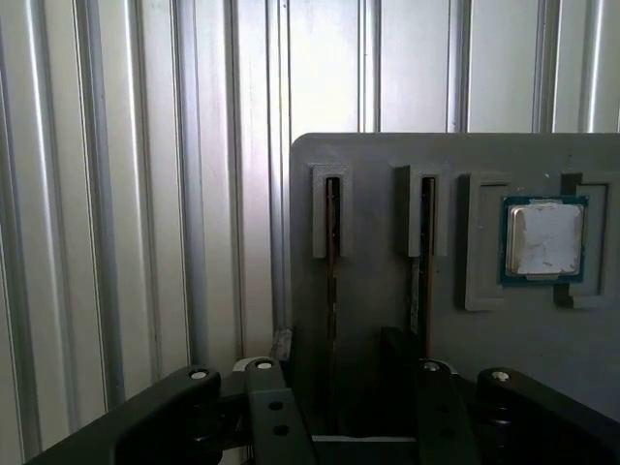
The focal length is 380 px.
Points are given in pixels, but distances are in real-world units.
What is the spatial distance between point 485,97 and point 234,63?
0.11m

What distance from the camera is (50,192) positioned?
0.17 m

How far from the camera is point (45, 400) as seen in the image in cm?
17.7

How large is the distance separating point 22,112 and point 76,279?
74mm

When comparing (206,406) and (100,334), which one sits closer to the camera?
(206,406)

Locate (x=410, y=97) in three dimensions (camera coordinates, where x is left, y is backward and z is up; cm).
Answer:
(-4.3, -16.5, 6.0)

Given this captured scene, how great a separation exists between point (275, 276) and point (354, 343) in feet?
0.15

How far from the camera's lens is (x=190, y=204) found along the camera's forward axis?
168 millimetres

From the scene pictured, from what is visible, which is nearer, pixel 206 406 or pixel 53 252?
pixel 206 406

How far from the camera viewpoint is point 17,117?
6.33 inches

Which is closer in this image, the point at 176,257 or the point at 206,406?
the point at 206,406

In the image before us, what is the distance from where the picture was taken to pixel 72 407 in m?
0.18

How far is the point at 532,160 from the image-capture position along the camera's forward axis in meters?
0.16

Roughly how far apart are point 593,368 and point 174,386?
0.601 feet

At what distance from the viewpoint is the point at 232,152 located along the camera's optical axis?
0.17 m

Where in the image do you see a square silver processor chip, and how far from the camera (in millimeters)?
(542, 237), 155 millimeters

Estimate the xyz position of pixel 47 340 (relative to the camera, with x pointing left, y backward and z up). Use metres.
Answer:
(0.120, -0.173, -0.047)

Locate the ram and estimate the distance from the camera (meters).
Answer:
(331, 243), 0.151 meters

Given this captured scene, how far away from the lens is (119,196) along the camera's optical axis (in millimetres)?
166

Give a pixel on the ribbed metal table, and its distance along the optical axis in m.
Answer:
(117, 194), 0.166 m

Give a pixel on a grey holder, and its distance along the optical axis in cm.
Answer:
[378, 160], 15.8 cm
